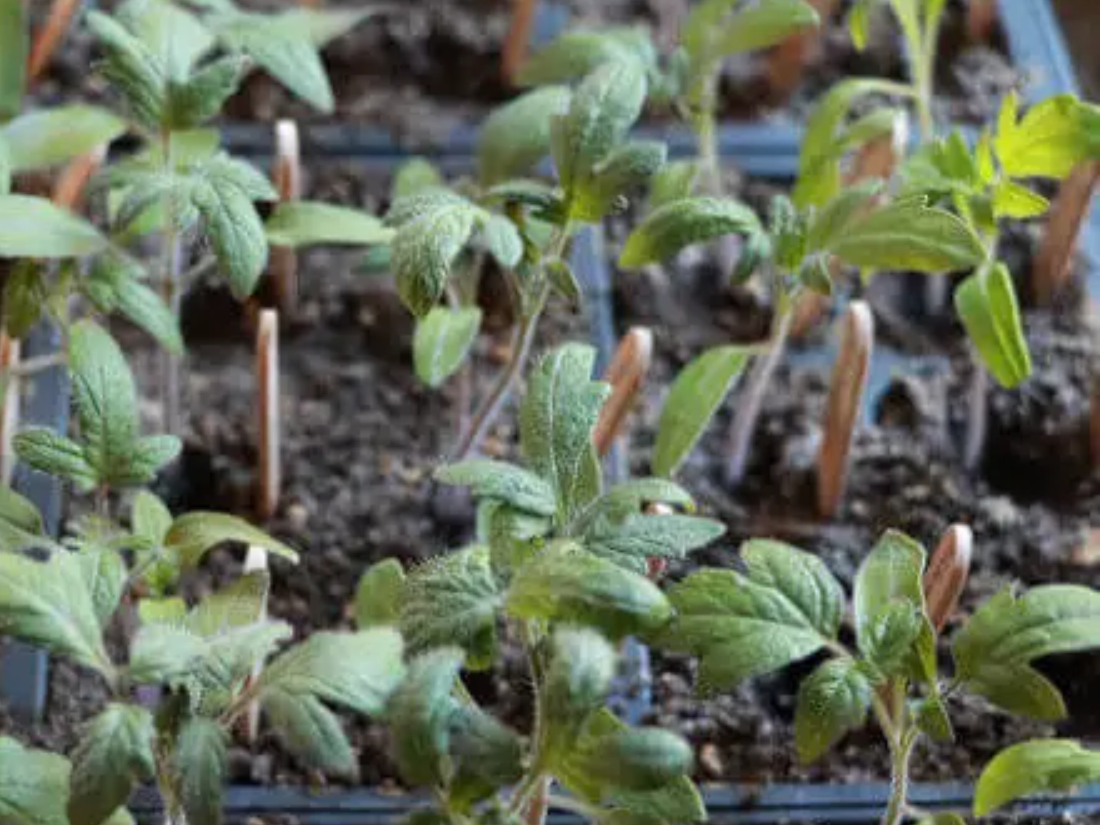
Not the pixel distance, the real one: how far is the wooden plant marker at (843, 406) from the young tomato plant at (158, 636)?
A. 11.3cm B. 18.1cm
B. 18.1cm
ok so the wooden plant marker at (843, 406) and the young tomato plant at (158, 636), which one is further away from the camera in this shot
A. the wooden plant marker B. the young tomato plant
A. the wooden plant marker
